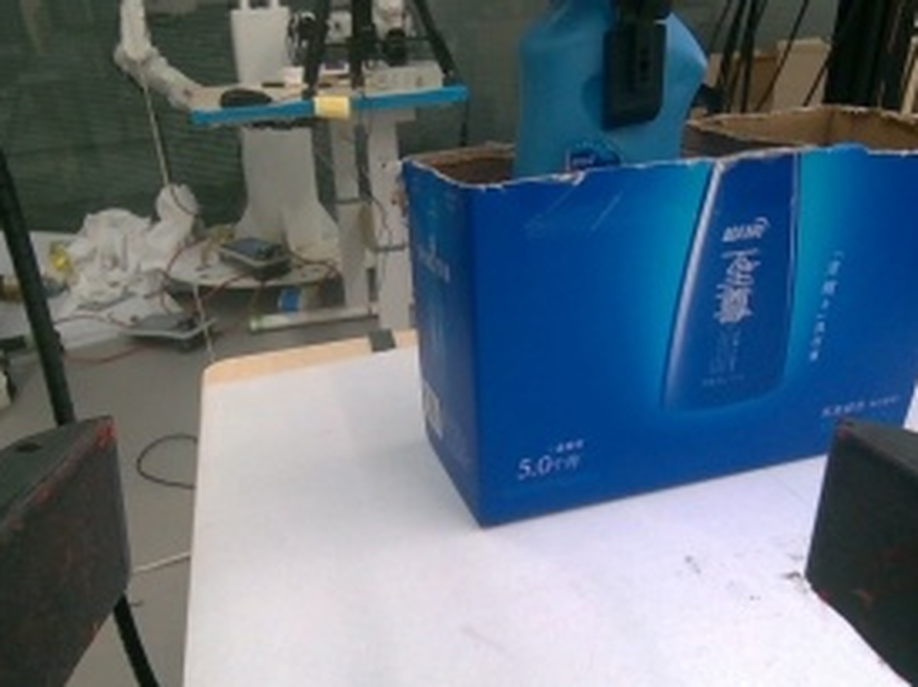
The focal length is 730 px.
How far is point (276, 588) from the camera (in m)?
0.421
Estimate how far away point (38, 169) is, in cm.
324.6
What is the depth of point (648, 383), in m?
0.428
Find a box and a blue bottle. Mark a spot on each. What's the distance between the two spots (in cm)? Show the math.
Box: at (678, 309), depth ≈ 41.1 cm
Blue bottle: at (584, 51), depth ≈ 38.0 cm
Gap in the image plane ≈ 14.4 cm
Depth gap = 41.1 - 38.0 = 3.1 cm
Total distance = √(gap in the image plane² + depth gap²) = √(14.4² + 3.1²) = 14.7 cm
